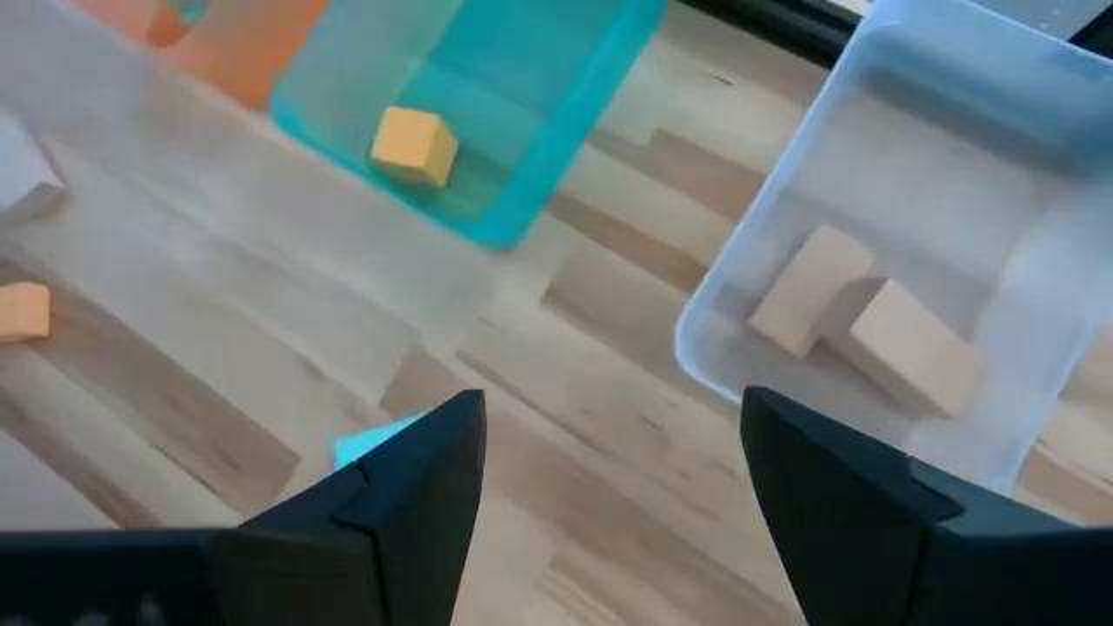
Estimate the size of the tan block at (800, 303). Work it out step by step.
True span ≈ 6.1 cm
Opposite edges: (773, 341), (850, 238)
Apparent span = √((850 − 773)² + (341 − 238)²) = 129 px
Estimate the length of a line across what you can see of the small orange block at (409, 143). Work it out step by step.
True span ≈ 4.0 cm
Opposite edges: (378, 133), (452, 158)
Apparent span = √((452 − 378)² + (158 − 133)²) = 78 px
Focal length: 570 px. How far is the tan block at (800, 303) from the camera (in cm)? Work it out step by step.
Depth = focal length × true span / apparent span = 570 × 6.1 / 129 = 27.0 cm
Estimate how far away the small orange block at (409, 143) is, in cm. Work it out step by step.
Depth = focal length × true span / apparent span = 570 × 4.0 / 78 = 29.2 cm
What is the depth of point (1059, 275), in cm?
26.7
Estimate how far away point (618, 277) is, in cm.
29.7
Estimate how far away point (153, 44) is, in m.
0.36
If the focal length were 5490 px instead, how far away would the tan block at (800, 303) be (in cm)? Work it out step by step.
Depth = focal length × true span / apparent span = 5490 × 6.1 / 129 = 259.6 cm
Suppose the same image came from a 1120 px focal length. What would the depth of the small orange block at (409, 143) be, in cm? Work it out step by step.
Depth = focal length × true span / apparent span = 1120 × 4.0 / 78 = 57.4 cm
